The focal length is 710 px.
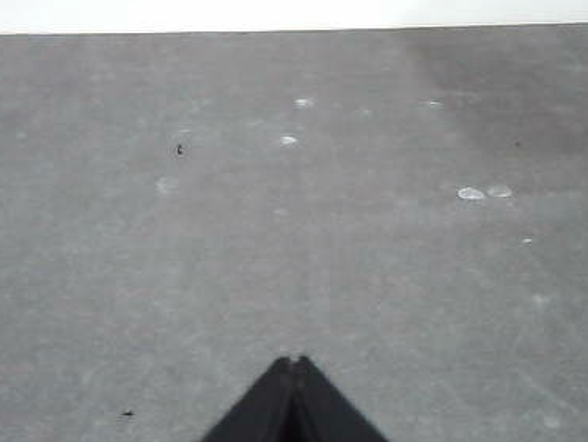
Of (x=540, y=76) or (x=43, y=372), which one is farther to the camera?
(x=540, y=76)

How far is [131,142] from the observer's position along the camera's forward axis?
50.2cm

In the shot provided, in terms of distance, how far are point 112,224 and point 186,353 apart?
0.400 ft

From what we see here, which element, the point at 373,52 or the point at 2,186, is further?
the point at 373,52

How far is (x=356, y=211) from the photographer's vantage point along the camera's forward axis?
1.381 ft

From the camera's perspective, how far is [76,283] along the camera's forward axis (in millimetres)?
362

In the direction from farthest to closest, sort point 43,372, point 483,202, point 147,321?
point 483,202 → point 147,321 → point 43,372

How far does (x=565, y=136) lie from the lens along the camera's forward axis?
507 millimetres

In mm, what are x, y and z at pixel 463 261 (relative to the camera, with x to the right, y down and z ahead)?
(89, 22, 378)

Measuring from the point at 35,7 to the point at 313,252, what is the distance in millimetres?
464

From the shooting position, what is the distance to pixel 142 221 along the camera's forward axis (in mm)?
412

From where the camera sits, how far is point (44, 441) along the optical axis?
0.902 ft

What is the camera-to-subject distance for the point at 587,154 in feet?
1.582

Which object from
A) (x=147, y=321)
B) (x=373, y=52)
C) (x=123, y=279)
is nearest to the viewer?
(x=147, y=321)

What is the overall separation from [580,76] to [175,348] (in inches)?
17.75

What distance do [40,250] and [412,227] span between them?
20.7cm

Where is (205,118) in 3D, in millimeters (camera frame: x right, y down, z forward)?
(-67, -77, 537)

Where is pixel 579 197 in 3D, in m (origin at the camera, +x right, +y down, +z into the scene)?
(0.173, -0.014, 0.434)

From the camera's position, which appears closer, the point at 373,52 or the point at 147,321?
the point at 147,321

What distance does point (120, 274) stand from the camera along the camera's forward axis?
14.50 inches

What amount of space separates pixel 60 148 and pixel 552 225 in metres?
0.325

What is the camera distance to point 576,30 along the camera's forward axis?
0.715 m

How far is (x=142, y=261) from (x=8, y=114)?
23.7 centimetres
